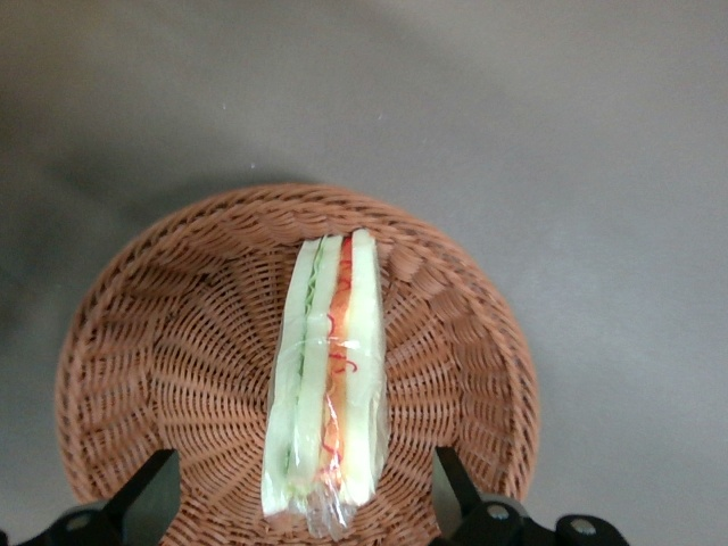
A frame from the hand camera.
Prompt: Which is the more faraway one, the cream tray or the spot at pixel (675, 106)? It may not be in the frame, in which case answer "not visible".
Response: not visible

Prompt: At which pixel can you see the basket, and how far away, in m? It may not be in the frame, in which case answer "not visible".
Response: (149, 341), 0.295 metres

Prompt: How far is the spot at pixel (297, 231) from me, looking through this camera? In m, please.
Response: Estimated at 0.270 metres.

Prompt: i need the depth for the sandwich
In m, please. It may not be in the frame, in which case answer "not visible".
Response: 0.211 metres, roughly.

